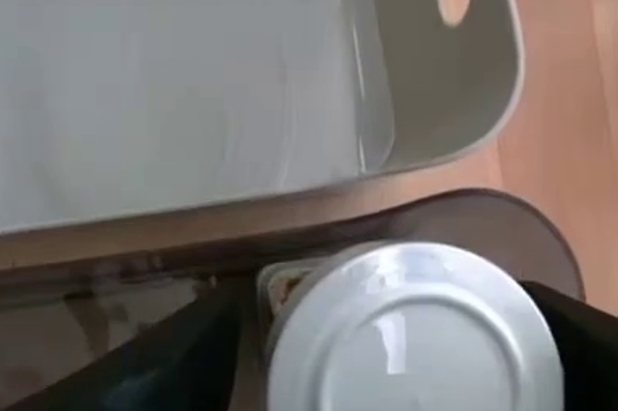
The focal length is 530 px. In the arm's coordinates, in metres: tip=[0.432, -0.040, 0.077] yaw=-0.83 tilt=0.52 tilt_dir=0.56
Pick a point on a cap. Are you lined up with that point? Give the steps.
Cap: pixel (412, 374)
Where the gripper would land: (377, 305)
Offset right in the image ≈ -0.002 m
Offset up in the image ≈ -0.009 m
Image right, in the arm's axes = (cos(yaw), sin(yaw)) = (cos(-0.83), sin(-0.83)) = (0.675, -0.738)
Image up, in the arm's axes = (-sin(yaw), cos(yaw)) = (0.738, 0.675)
Move = offset right × image right + offset up × image up = -0.002 × (0.675, -0.738) + (-0.009) × (0.738, 0.675) = (-0.008, -0.005) m
Goal = tip + move = (0.432, -0.040) + (-0.008, -0.005) = (0.424, -0.045) m
Distance to move = √((-0.008)² + (-0.005)²) = 0.009 m
Lined up (within 0.02 m)? 0.009 < 0.02, so yes
